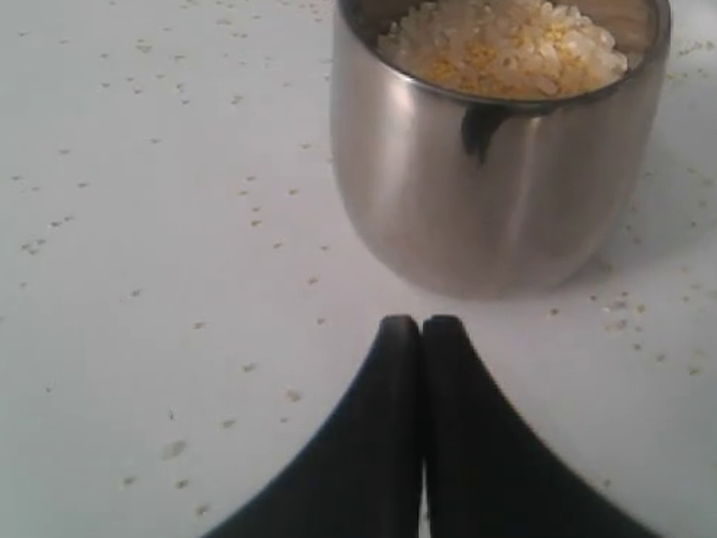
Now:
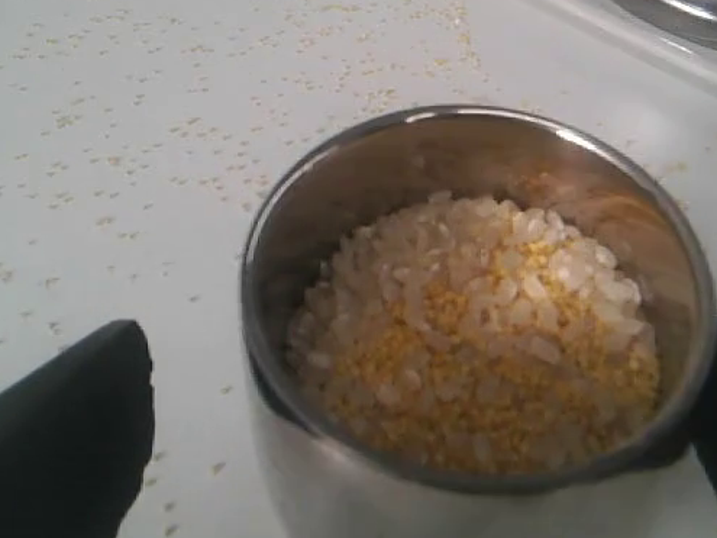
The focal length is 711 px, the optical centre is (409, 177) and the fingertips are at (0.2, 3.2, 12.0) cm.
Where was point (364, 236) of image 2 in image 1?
[427, 8]
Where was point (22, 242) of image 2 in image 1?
[158, 28]
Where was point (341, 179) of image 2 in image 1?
out of view
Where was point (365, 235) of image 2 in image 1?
[428, 7]
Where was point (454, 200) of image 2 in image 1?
out of view
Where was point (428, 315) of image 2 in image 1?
[465, 58]
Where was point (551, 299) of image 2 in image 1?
[558, 58]
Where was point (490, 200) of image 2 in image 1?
out of view
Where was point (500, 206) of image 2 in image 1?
out of view
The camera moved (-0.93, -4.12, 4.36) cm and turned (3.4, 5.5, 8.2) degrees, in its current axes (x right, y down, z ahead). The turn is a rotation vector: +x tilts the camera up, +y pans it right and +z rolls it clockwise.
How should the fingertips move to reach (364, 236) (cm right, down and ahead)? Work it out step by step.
In image 1: (427, 8)
Lens distortion: small
With the camera's turn undone = (427, 8) rotated by (-3.4, -5.5, -8.2) degrees = (338, 55)
Disparity in y = 55 - 236 = -181 px
Pixels from centre = 55 - 177 = -122 px
Depth = (focal length · move down - pixels from centre · move ahead) / disparity = (711 · (-4.12) - (-122) · 4.36) / (-181) = (-2929.32 - (-531.92)) / (-181) = -2397.4 / (-181) = 13.2 cm
Right of the camera = (x - centre x) · depth / focal length = (364 - 409) · 13.2 / 711 = -0.8 cm
Down from the camera = (y - centre y) · depth / focal length = (236 - 177) · 13.2 / 711 = 1.1 cm
Offset = (right, down, depth) - fingertips = (-0.8, 1.1, 13.2) - (0.2, 3.2, 12.0) = (-1.0, -2.1, 1.2) cm
Between the fingers? no
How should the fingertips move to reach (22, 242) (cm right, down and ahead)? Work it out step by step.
In image 1: (158, 28)
Lens distortion: small
With the camera's turn undone = (158, 28) rotated by (-3.4, -5.5, -8.2) degrees = (65, 110)
Disparity in y = 110 - 242 = -132 px
Pixels from centre = 110 - 177 = -67 px
Depth = (focal length · move down - pixels from centre · move ahead) / disparity = (711 · (-4.12) - (-67) · 4.36) / (-132) = (-2929.32 - (-292.12)) / (-132) = -2637.2 / (-132) = 20.0 cm
Right of the camera = (x - centre x) · depth / focal length = (22 - 409) · 20.0 / 711 = -10.9 cm
Down from the camera = (y - centre y) · depth / focal length = (242 - 177) · 20.0 / 711 = 1.8 cm
Offset = (right, down, depth) - fingertips = (-10.9, 1.8, 20.0) - (0.2, 3.2, 12.0) = (-11.1, -1.4, 8.0) cm
Between the fingers? no
